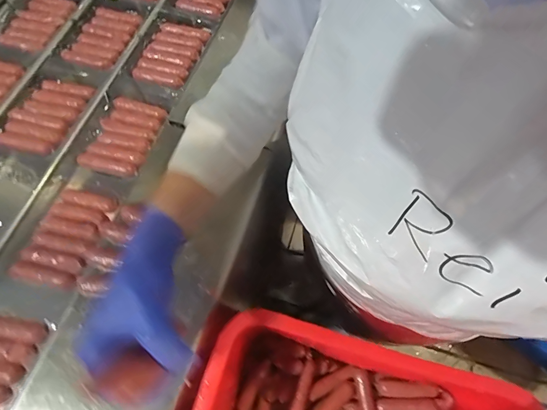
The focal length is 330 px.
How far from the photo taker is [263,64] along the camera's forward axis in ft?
1.10

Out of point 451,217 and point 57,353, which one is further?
point 57,353

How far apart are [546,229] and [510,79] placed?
2.75 inches

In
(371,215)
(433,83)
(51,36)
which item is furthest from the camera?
(51,36)

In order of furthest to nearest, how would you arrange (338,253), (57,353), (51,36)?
(51,36)
(57,353)
(338,253)

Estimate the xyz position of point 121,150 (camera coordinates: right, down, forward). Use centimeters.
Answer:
(-23.2, -8.5, 53.4)

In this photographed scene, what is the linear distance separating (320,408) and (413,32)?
507 millimetres

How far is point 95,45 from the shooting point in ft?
2.06

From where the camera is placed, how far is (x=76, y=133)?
1.797ft

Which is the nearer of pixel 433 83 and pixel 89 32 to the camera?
pixel 433 83

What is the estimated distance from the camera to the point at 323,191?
0.833 feet

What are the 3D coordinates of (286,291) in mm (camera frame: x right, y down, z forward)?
(52, 329, 1258)

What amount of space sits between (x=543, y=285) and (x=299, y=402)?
427 mm

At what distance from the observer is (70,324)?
0.41 meters

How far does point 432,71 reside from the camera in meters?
0.14

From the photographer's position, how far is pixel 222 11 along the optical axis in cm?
65.6

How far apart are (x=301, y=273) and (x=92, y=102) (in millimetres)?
914

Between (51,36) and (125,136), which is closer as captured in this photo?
(125,136)

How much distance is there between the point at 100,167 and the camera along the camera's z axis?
20.63 inches

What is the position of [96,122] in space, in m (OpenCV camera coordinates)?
(-0.286, -0.135, 0.568)

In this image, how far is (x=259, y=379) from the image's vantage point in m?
0.51

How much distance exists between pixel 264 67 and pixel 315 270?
39.35 inches

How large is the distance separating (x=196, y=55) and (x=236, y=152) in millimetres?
330
